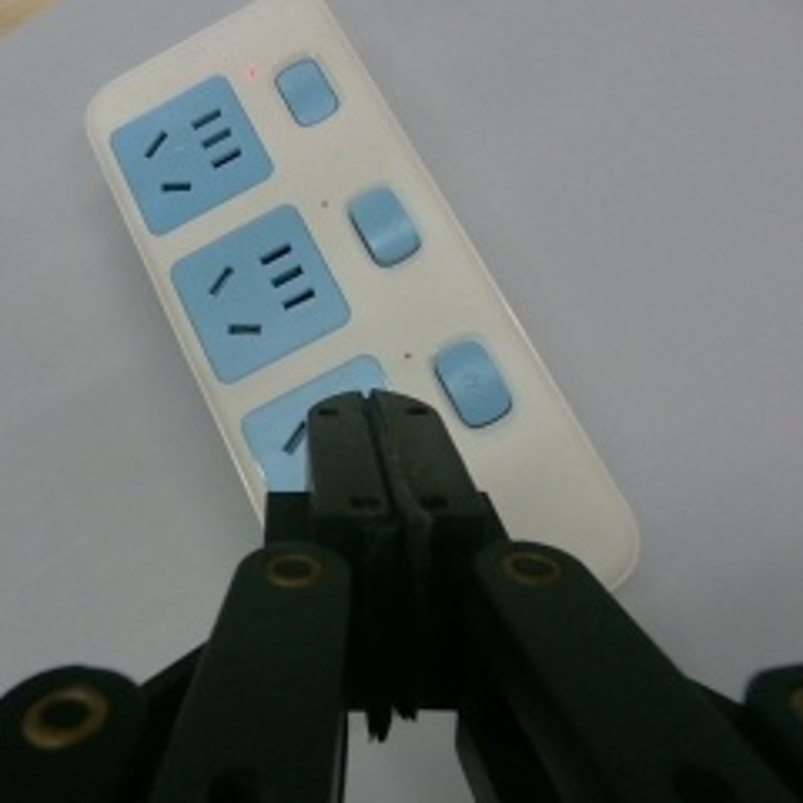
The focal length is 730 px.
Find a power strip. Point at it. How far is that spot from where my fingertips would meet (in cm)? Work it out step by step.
Where the fingertips would meet: pixel (369, 450), depth ≈ 11.4 cm
Power strip: pixel (326, 286), depth ≈ 16.8 cm
Forward = object depth - fingertip depth = 16.8 - 11.4 = 5.4 cm
Right of the fingertips ≈ -0.5 cm
Down from the fingertips ≈ -3.4 cm
Total distance = sqrt(forward^2 + right^2 + down^2) = sqrt(5.4^2 + (-0.5)^2 + (-3.4)^2) = 6.4 cm
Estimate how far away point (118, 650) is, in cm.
18.9
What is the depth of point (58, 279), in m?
0.22
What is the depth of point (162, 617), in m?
0.19
